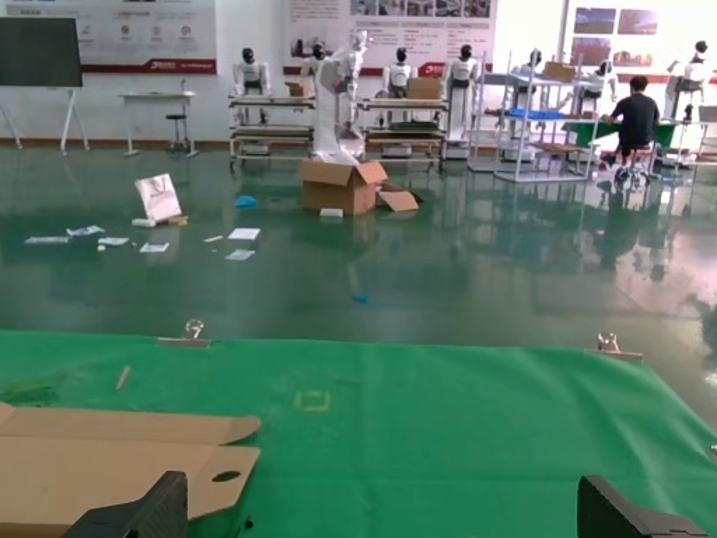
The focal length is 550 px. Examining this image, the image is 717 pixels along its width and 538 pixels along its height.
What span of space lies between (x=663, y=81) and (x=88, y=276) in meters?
6.782

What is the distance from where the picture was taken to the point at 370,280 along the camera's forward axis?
3.568m

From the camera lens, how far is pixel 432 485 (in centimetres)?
51.5

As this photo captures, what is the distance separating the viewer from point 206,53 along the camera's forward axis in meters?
6.981

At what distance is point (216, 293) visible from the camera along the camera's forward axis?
326.2 cm

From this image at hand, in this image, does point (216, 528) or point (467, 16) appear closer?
point (216, 528)

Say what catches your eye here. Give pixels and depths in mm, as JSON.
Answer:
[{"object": "open cardboard box", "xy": [340, 184], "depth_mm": 4538}]

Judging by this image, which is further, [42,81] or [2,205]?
[42,81]

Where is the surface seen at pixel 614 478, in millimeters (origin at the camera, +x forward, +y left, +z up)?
(527, -243, -199)

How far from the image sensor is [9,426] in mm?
573

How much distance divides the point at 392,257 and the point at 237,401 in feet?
11.257

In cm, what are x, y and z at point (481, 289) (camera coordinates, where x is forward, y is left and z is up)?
(354.9, -78.6, -12.9)

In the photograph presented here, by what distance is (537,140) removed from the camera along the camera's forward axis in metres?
7.073

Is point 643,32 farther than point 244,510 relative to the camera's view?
Yes

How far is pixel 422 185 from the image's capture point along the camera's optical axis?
616.3cm

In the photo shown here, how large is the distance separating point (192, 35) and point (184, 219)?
3.611m

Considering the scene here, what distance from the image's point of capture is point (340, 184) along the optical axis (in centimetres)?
453.8

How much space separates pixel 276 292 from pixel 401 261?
1.030m
